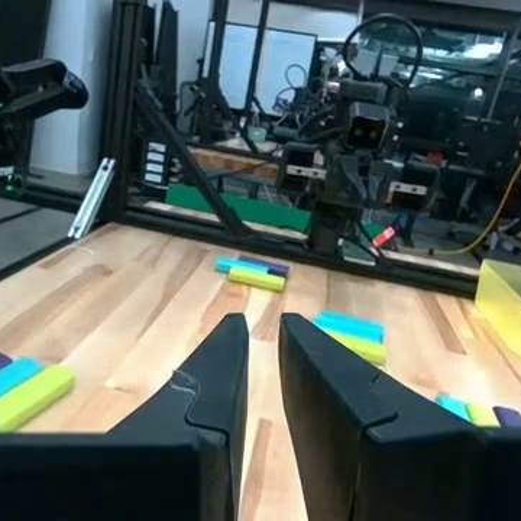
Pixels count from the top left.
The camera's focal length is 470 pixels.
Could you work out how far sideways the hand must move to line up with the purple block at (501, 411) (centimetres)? 23.4 centimetres right, approximately.
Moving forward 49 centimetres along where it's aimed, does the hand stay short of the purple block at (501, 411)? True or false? False.
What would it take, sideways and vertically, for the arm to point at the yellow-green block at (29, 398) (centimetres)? Go 15.5 centimetres left and 15.9 centimetres down.
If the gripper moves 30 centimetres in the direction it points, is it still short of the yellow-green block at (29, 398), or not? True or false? False.
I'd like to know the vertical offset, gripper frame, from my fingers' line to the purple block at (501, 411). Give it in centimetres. Just 22.0 centimetres down.
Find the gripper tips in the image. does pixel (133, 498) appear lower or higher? Pixel (133, 498) is lower in the image.
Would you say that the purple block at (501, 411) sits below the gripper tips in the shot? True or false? True.
